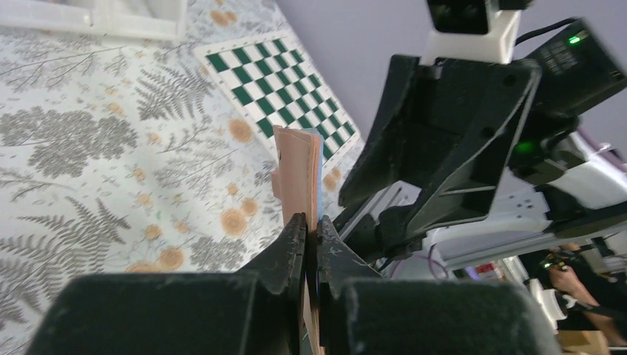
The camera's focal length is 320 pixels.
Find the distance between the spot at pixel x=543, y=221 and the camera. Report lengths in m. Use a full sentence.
The depth of the spot at pixel x=543, y=221 is 0.479 meters.
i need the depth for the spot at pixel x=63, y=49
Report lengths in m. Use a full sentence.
Relative to the camera, the spot at pixel x=63, y=49 sits at a depth of 0.400 meters.
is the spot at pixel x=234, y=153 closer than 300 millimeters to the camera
no
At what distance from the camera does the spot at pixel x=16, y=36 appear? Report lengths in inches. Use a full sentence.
From the viewpoint of this photo, the spot at pixel x=16, y=36 is 14.5 inches away.
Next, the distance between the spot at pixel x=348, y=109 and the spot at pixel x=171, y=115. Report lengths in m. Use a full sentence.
The spot at pixel x=348, y=109 and the spot at pixel x=171, y=115 are 0.519 meters apart.
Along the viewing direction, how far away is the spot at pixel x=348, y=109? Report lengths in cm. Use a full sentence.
The spot at pixel x=348, y=109 appears at a camera distance of 87.7 centimeters.
